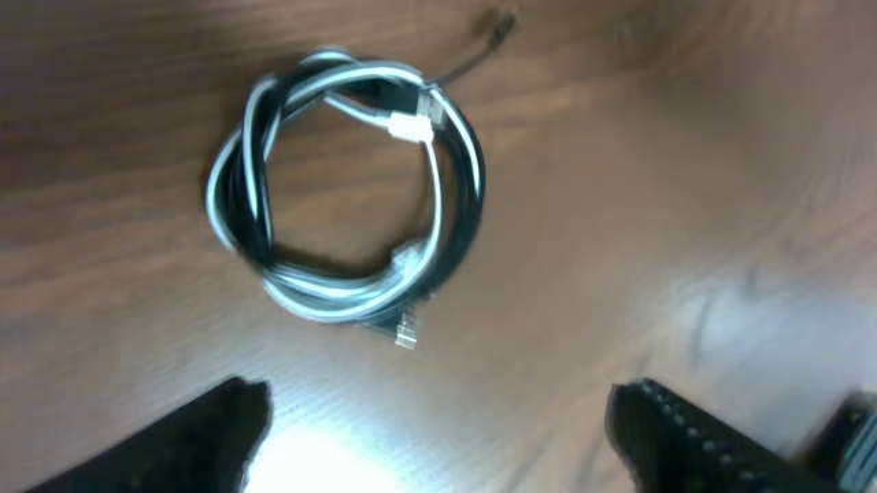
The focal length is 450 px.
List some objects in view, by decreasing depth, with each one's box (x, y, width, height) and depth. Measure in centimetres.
1. coiled cable: [206, 48, 279, 300], 22.5 cm
2. black object: [218, 60, 267, 276], 19.4 cm

